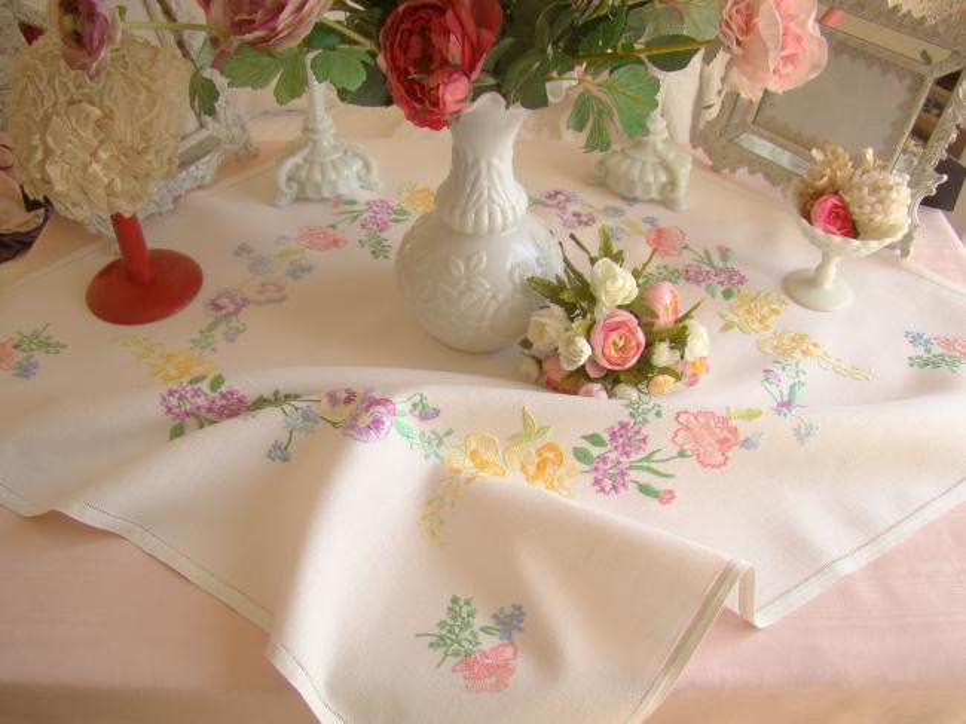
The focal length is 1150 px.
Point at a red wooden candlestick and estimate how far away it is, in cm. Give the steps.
Location: (141, 280)
Edge pixels: (88, 292), (199, 266)
Span in the image = sqrt((199 - 88)^2 + (292 - 266)^2) = 114 px
True span ≈ 10.2 cm
Distance = focal length * true span / span in the image = 1150 * 10.2 / 114 = 102.9 cm
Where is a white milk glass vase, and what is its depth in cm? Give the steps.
Location: (479, 240)
Edge pixels: (467, 350), (494, 94)
Span in the image = sqrt((494 - 467)^2 + (350 - 94)^2) = 257 px
True span ≈ 20.7 cm
Distance = focal length * true span / span in the image = 1150 * 20.7 / 257 = 92.6 cm
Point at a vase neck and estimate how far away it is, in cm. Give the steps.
Location: (483, 170)
Edge pixels: (476, 234), (492, 94)
Span in the image = sqrt((492 - 476)^2 + (234 - 94)^2) = 141 px
True span ≈ 11.0 cm
Distance = focal length * true span / span in the image = 1150 * 11.0 / 141 = 89.7 cm
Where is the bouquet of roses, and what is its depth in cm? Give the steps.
Location: (613, 330)
Edge pixels: (532, 314), (708, 351)
Span in the image = sqrt((708 - 532)^2 + (351 - 314)^2) = 180 px
True span ≈ 14.2 cm
Distance = focal length * true span / span in the image = 1150 * 14.2 / 180 = 90.7 cm
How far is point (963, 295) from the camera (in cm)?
105.5
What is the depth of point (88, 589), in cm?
82.8
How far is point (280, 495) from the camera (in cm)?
86.2
